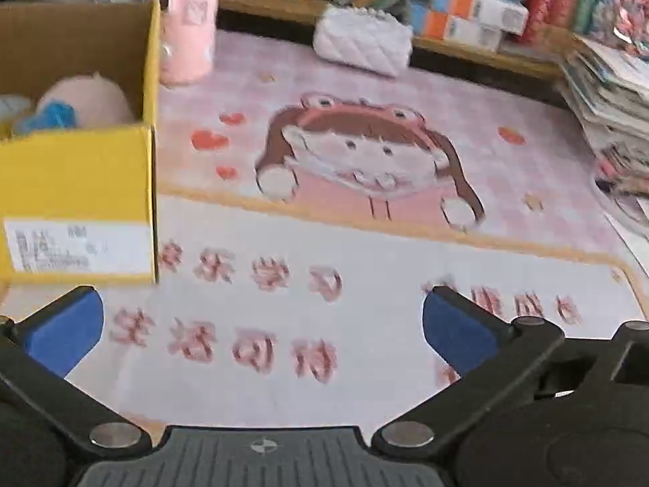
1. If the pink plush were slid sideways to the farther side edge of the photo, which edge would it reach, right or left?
Right
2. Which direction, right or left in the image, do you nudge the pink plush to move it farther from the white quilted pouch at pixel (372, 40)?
Left
